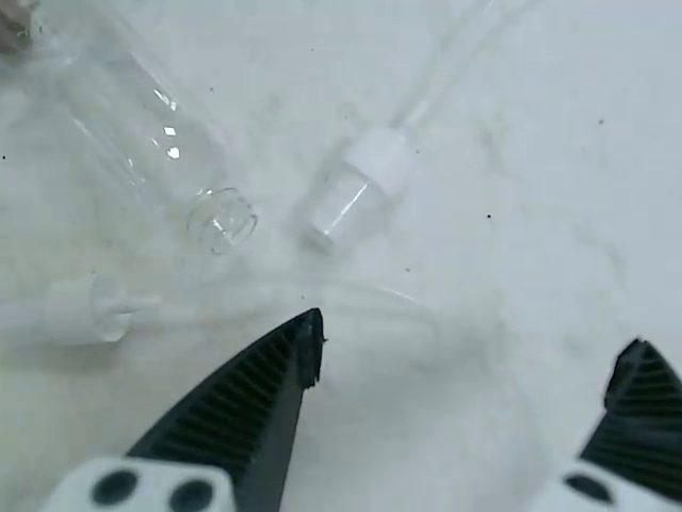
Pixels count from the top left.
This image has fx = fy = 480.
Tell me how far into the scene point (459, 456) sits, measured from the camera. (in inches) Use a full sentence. The camera's distance to point (459, 456) comes out to 5.9 inches.
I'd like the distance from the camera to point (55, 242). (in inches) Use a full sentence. The estimated depth of point (55, 242) from the camera is 7.0 inches.
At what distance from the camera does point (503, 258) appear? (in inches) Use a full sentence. Seen from the camera, point (503, 258) lies at a depth of 6.4 inches.
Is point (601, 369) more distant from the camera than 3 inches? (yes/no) yes
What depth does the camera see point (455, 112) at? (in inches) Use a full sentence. The depth of point (455, 112) is 6.9 inches.
